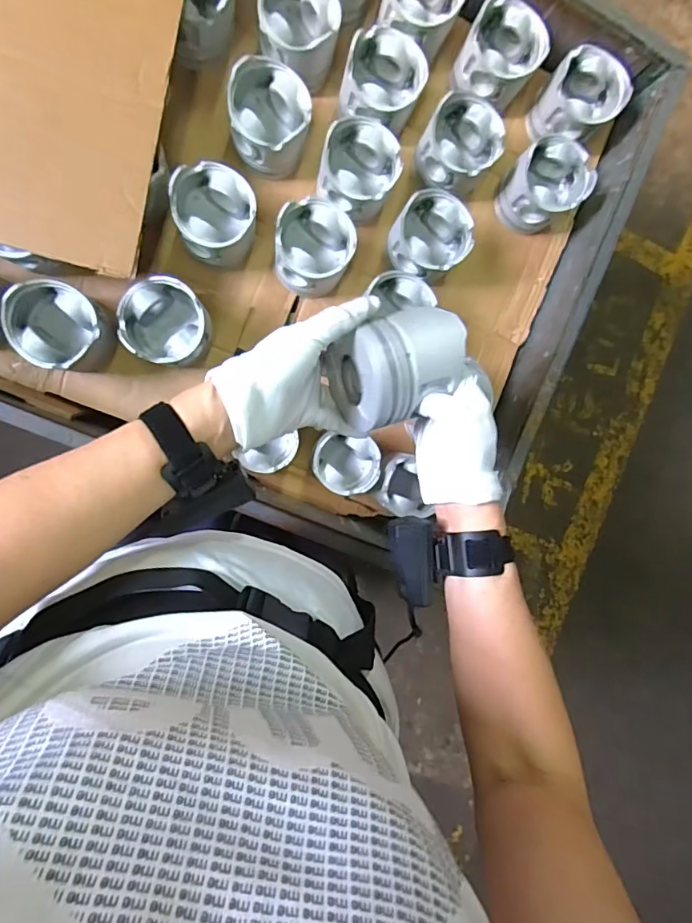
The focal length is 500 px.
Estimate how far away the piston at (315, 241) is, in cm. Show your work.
Edges: (313, 197), (313, 298)
Actual span: about 12.5 cm
Apparent span = 298 - 197 = 101 px
Depth = focal length * actual span / apparent span = 500 * 12.5 / 101 = 61.9 cm
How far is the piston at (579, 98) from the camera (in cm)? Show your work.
Edges: (596, 45), (531, 142)
Actual span: about 15.2 cm
Apparent span = sqrt((596 - 531)^2 + (142 - 45)^2) = 117 px
Depth = focal length * actual span / apparent span = 500 * 15.2 / 117 = 65.0 cm
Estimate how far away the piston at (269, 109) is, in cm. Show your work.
Edges: (270, 58), (270, 177)
Actual span: about 14.3 cm
Apparent span = 177 - 58 = 119 px
Depth = focal length * actual span / apparent span = 500 * 14.3 / 119 = 60.1 cm
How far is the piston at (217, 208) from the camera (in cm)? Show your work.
Edges: (214, 161), (214, 266)
Actual span: about 12.5 cm
Apparent span = 266 - 161 = 105 px
Depth = focal length * actual span / apparent span = 500 * 12.5 / 105 = 59.5 cm
